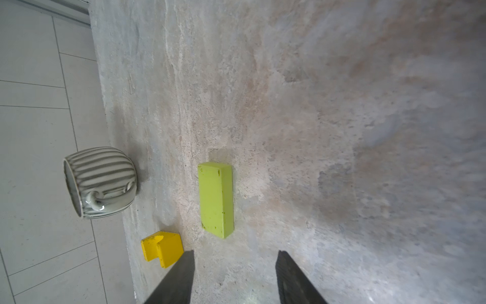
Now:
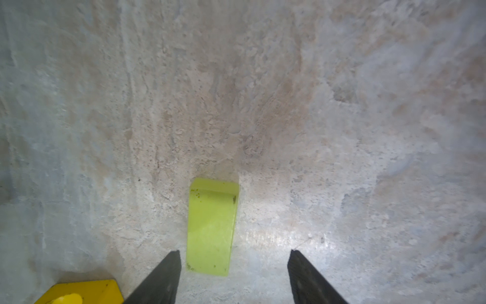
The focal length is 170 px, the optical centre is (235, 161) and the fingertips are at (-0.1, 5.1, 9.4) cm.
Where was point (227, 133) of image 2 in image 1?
[221, 128]
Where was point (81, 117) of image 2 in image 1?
[165, 132]
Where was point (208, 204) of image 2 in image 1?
[206, 176]
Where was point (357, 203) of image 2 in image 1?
[337, 183]
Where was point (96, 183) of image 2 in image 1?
[171, 168]
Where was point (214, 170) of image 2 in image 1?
[217, 156]
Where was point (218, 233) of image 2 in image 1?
[213, 200]
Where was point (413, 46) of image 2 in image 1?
[350, 5]
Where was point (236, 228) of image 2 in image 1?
[235, 203]
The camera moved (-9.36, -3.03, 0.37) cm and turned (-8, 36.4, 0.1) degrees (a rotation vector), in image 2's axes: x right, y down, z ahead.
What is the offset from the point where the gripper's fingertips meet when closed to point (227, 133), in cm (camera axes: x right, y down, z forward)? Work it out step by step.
In image 1: (221, 128)
Lens distortion: small
Corrected for the turn = (221, 128) rotated by (8, -36.4, -0.1) degrees = (82, 86)
Parallax in x = 82 - 227 = -145 px
Pixels from centre = 82 - 235 = -153 px
Depth = (focal length · move right - pixels from centre · move ahead) / parallax = (170 · (-9.36) - (-153) · 0.37) / (-145) = (-1591.2 - (-56.61)) / (-145) = -1534.59 / (-145) = 10.6 cm
Right of the camera = (x - centre x) · depth / focal length = (227 - 235) · 10.6 / 170 = -0.5 cm
Down from the camera = (y - centre y) · depth / focal length = (133 - 161) · 10.6 / 170 = -1.7 cm
From the fingertips = (right, down, depth) - fingertips = (-0.5, -1.7, 10.6) - (-0.1, 5.1, 9.4) = (-0.4, -6.8, 1.2) cm
Between the fingers? no
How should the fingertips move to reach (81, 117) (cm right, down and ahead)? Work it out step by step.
In image 1: (165, 132)
Lens distortion: small
Corrected for the turn = (165, 132) rotated by (8, -36.4, -0.1) degrees = (-59, 71)
Parallax in x = -59 - 81 = -140 px
Pixels from centre = -59 - 235 = -294 px
Depth = (focal length · move right - pixels from centre · move ahead) / parallax = (170 · (-9.36) - (-294) · 0.37) / (-140) = (-1591.2 - (-108.78)) / (-140) = -1482.42 / (-140) = 10.6 cm
Right of the camera ≈ -9.5 cm
Down from the camera ≈ -2.6 cm
From the fingertips = (right, down, depth) - fingertips = (-9.5, -2.6, 10.6) - (-0.1, 5.1, 9.4) = (-9.4, -7.7, 1.2) cm
Between the fingers? no
